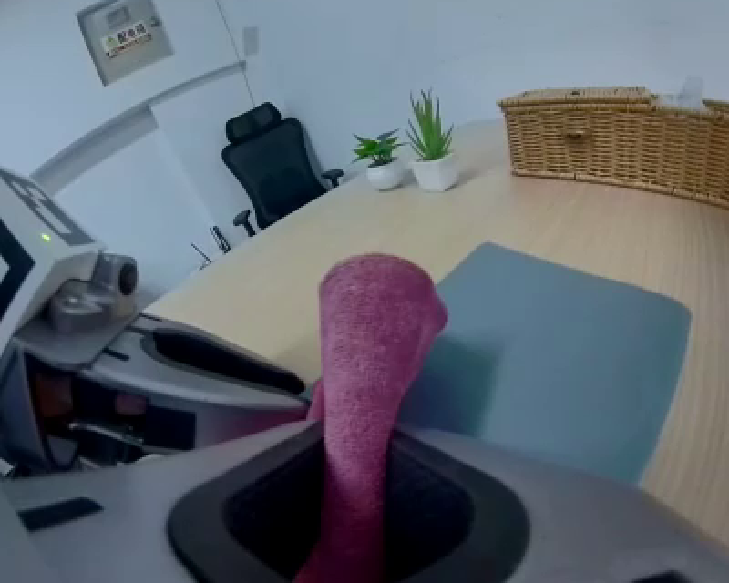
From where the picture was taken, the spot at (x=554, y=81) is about 21.6 in away.
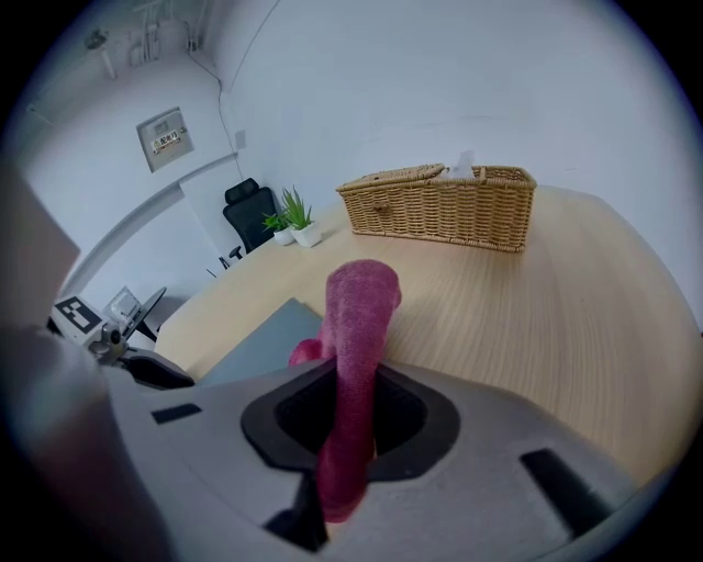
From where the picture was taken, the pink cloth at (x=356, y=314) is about 3.8 in away.
